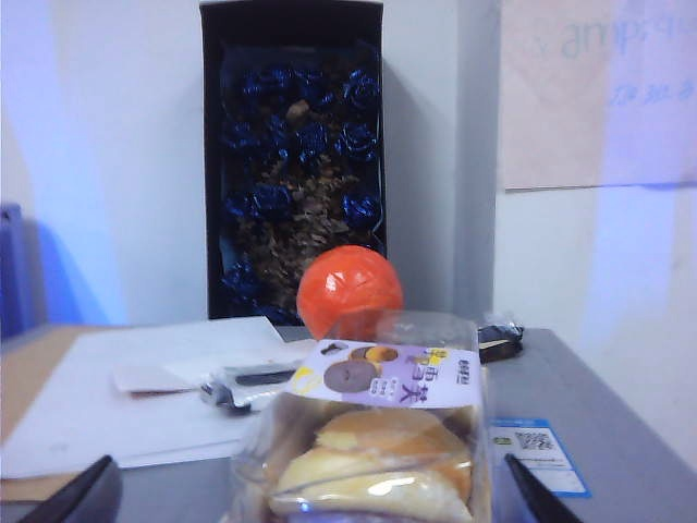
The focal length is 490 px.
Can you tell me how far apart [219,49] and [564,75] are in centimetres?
41.2

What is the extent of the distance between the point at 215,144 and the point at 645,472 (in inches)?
21.55

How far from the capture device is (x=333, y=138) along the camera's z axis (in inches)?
24.59

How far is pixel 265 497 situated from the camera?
0.144 meters

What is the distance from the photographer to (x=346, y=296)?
33.3cm

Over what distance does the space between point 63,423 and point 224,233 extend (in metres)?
0.379

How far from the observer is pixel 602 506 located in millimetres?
193

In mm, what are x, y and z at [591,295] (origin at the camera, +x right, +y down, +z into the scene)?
(265, 40, 555)

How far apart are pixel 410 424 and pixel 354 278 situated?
7.50 inches

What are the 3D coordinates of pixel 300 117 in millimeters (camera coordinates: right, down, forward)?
(-70, -183, 637)

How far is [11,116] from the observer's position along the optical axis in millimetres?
695

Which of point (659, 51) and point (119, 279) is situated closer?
point (659, 51)

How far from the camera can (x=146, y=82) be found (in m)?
0.692

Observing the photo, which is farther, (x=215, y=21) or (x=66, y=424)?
(x=215, y=21)

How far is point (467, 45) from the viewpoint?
2.073ft

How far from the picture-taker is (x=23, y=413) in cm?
26.6
